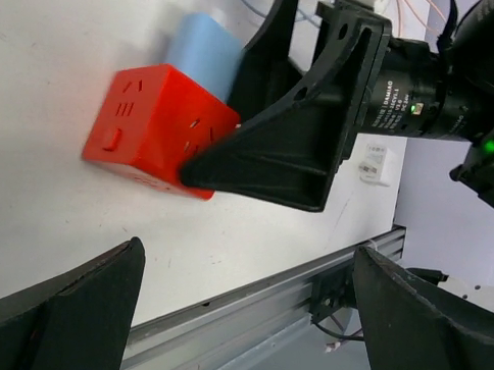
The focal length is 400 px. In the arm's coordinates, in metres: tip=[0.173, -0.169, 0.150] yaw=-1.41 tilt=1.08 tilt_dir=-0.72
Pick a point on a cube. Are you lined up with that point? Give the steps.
Cube: pixel (158, 130)
Where the gripper would land if lowered straight down: (51, 193)
Offset right in the image ≈ 0.031 m
Offset up in the image ≈ 0.036 m
Image right, in the arm's axes = (cos(yaw), sin(yaw)) = (cos(-1.41), sin(-1.41)) = (0.160, -0.987)
Image up, in the arm's axes = (-sin(yaw), cos(yaw)) = (0.987, 0.160)
Move = offset right * image right + offset up * image up = 0.031 * (0.160, -0.987) + 0.036 * (0.987, 0.160) = (0.040, -0.025) m
Target = tip + move = (0.173, -0.169) + (0.040, -0.025) = (0.213, -0.194) m
Distance to move = sqrt(0.040^2 + (-0.025)^2) = 0.047 m
Lined up (within 0.02 m)? 0.047 >= 0.02, so no
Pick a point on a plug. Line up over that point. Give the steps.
Plug: pixel (202, 49)
Where the gripper would land if lowered straight down: (51, 193)
Offset right in the image ≈ 0.075 m
Offset up in the image ≈ 0.080 m
Image right, in the arm's axes = (cos(yaw), sin(yaw)) = (cos(-1.41), sin(-1.41)) = (0.160, -0.987)
Image up, in the arm's axes = (-sin(yaw), cos(yaw)) = (0.987, 0.160)
Move = offset right * image right + offset up * image up = 0.075 * (0.160, -0.987) + 0.080 * (0.987, 0.160) = (0.091, -0.061) m
Target = tip + move = (0.173, -0.169) + (0.091, -0.061) = (0.264, -0.230) m
Distance to move = sqrt(0.091^2 + (-0.061)^2) = 0.110 m
Lined up already (within 0.02 m)? 0.110 >= 0.02, so no
